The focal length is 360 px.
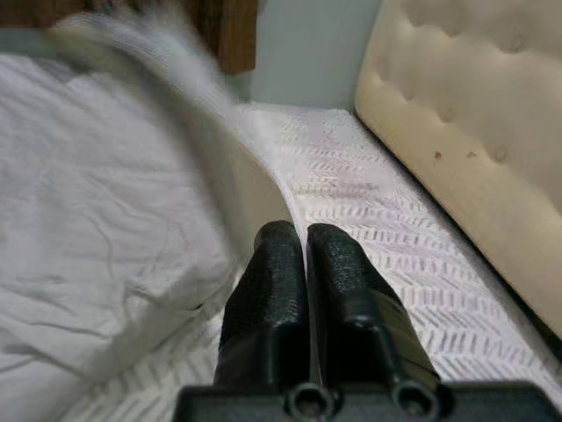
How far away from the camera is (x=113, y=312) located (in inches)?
13.74

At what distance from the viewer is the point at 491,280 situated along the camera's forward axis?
0.569m

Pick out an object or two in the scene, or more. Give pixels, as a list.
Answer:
- magazine (176, 97)

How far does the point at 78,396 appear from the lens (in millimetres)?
316

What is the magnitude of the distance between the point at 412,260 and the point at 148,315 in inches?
16.06

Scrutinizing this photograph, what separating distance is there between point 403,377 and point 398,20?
0.992 metres

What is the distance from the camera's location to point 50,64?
3.047 ft

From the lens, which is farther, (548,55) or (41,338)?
(548,55)

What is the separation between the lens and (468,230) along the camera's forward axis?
603 millimetres

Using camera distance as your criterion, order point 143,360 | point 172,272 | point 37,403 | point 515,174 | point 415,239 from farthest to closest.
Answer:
point 415,239, point 515,174, point 172,272, point 143,360, point 37,403

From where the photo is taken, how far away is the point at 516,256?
503 millimetres

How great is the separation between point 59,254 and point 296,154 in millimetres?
540

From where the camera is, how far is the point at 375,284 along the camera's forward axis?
2.76 inches

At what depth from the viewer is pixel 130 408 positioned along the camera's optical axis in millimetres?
336

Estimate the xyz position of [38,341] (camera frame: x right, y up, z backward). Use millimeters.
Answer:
(-216, -118, -315)

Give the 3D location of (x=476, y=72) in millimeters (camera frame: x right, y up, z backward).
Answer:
(343, 239, -622)

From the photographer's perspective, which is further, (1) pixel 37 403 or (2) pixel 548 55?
(2) pixel 548 55

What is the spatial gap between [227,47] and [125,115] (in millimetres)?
316
